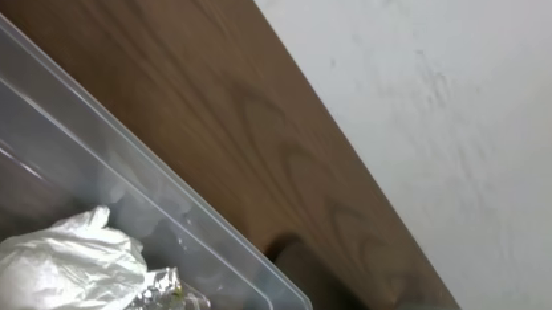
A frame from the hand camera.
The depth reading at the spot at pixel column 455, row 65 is 43 cm.
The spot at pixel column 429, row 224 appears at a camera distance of 69 cm.
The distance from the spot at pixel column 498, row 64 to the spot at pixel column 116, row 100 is 35 cm.
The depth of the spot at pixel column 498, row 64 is 42 cm.
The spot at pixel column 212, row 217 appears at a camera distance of 25 cm.
